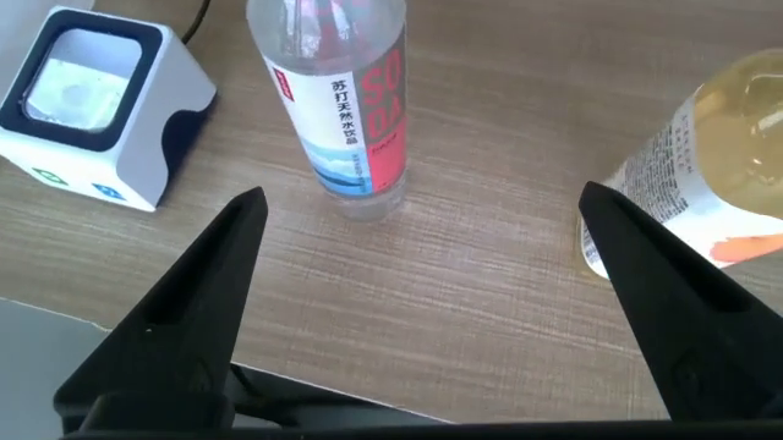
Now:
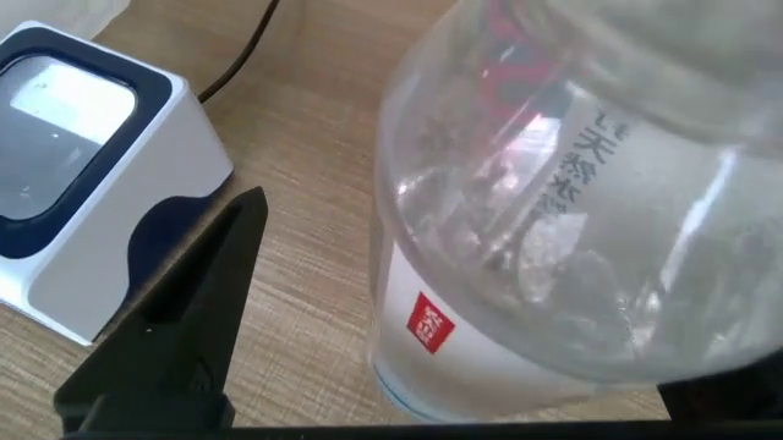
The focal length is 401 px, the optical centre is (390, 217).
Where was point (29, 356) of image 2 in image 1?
[121, 225]
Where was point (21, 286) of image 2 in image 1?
[111, 165]
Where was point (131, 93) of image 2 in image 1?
[138, 44]
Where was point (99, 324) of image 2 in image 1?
[157, 196]
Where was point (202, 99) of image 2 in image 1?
[185, 41]
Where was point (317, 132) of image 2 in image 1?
hidden
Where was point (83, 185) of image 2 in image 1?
[126, 105]
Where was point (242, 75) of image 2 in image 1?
[207, 20]
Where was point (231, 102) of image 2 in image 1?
[204, 43]
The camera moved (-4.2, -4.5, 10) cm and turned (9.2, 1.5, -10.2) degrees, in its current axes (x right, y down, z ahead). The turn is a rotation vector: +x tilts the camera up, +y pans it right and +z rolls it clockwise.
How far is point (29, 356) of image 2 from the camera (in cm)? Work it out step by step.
Same point in image 1: (121, 225)
Lens distortion: small
Corrected for the turn = (121, 225) rotated by (-9.2, -1.5, 10.2) degrees = (101, 240)
Disparity in y = 240 - 356 = -116 px
Pixels from centre = 240 - 217 = 23 px
Depth = (focal length * move down - pixels from centre * move ahead) / disparity = (401 * (-4.5) - 23 * 10) / (-116) = (-1804.5 - 230) / (-116) = -2034.5 / (-116) = 17.5 cm
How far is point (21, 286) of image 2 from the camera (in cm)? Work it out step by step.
Same point in image 1: (111, 165)
Lens distortion: small
Corrected for the turn = (111, 165) rotated by (-9.2, -1.5, 10.2) degrees = (108, 180)
Disparity in y = 180 - 286 = -106 px
Pixels from centre = 180 - 217 = -37 px
Depth = (focal length * move down - pixels from centre * move ahead) / disparity = (401 * (-4.5) - (-37) * 10) / (-106) = (-1804.5 - (-370)) / (-106) = -1434.5 / (-106) = 13.5 cm
